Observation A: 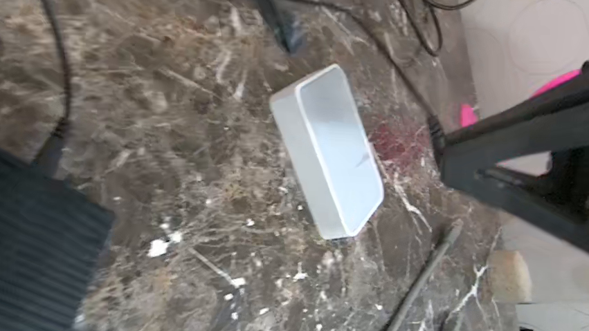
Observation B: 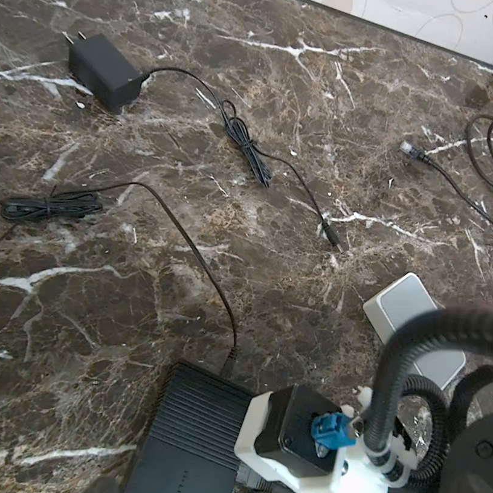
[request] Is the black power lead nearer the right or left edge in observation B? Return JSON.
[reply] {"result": "right"}
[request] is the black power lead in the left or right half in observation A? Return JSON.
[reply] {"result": "left"}
